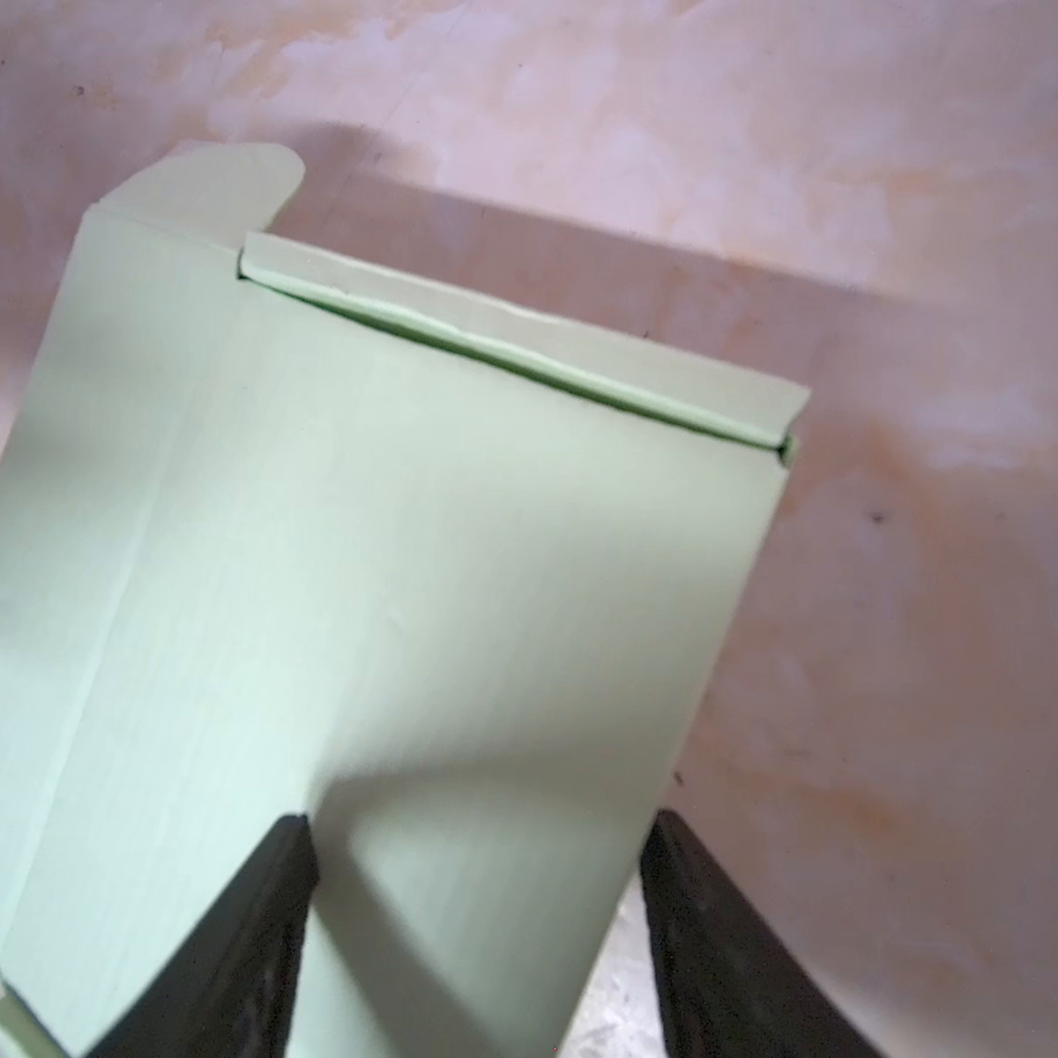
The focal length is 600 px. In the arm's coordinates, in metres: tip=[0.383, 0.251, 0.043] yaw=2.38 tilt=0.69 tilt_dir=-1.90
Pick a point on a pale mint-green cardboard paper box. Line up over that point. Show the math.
Pale mint-green cardboard paper box: at (373, 526)
Spot straight below the gripper: (463, 854)
Offset right in the image: about -0.014 m
Offset up in the image: about 0.049 m
Image right, in the arm's axes = (cos(yaw), sin(yaw)) = (cos(2.38), sin(2.38)) = (-0.724, 0.690)
Image up, in the arm's axes = (-sin(yaw), cos(yaw)) = (-0.690, -0.724)
Move = offset right * image right + offset up * image up = -0.014 * (-0.724, 0.690) + 0.049 * (-0.690, -0.724) = (-0.024, -0.045) m
Target = tip + move = (0.383, 0.251) + (-0.024, -0.045) = (0.359, 0.206) m
Distance to move = sqrt((-0.024)^2 + (-0.045)^2) = 0.051 m
Lined up before the move (within 0.02 m)? 0.051 >= 0.02, so no
